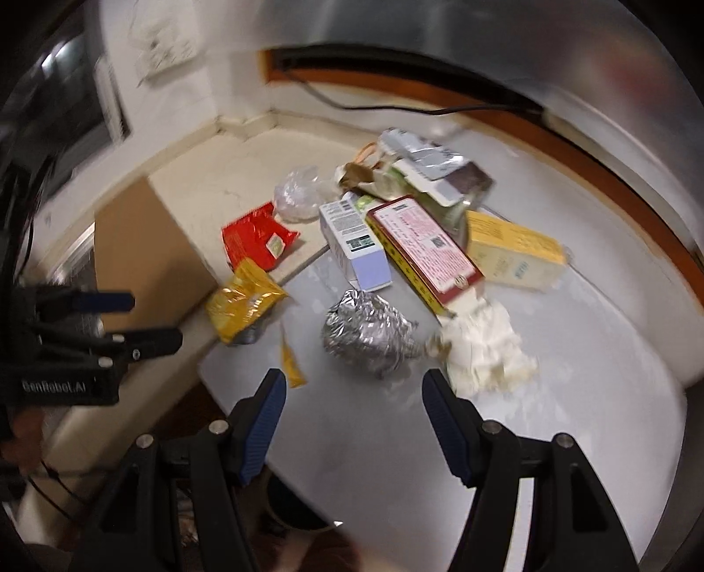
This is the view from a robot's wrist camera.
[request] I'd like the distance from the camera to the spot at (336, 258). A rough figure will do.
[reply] 280mm
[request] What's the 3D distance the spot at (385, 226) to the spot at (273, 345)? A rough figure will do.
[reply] 151mm
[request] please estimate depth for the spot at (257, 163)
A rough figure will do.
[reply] 414mm
